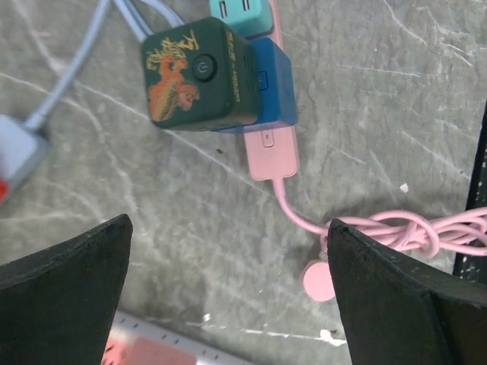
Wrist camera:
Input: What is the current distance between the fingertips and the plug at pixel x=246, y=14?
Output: 172 millimeters
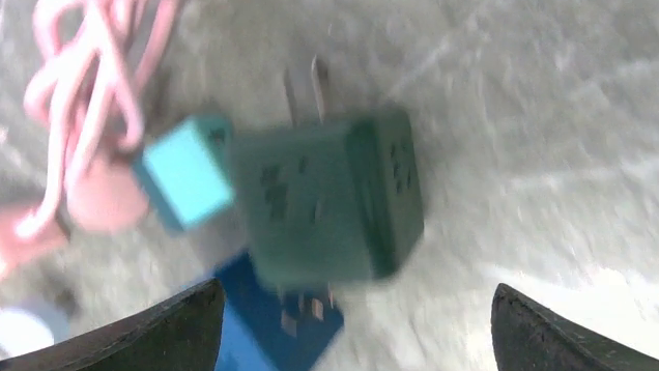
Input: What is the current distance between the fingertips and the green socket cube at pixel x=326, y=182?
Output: 37 millimeters
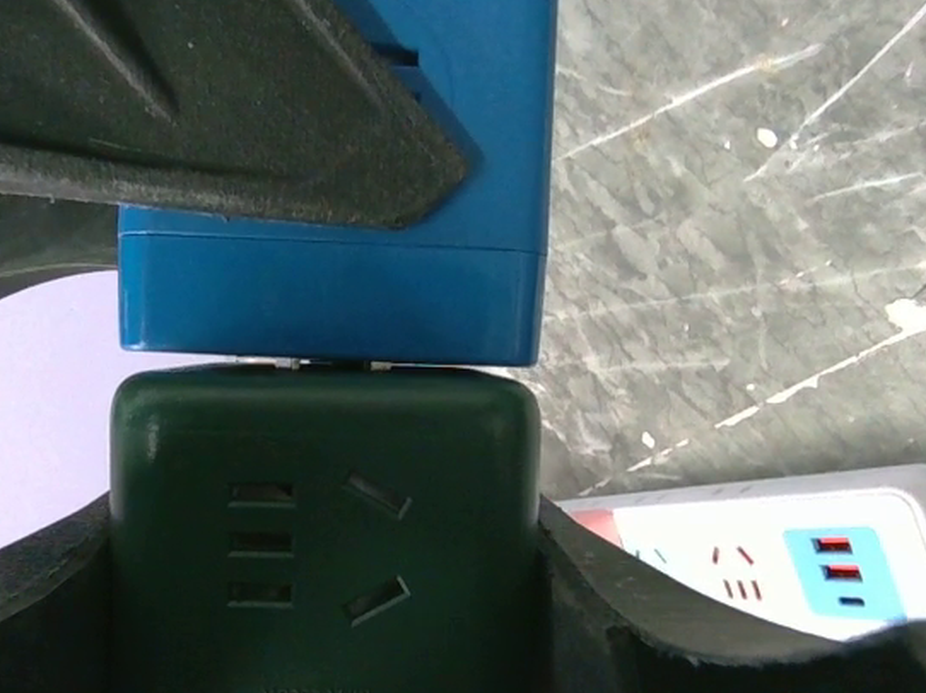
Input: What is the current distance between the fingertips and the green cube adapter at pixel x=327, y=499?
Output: 56 millimeters
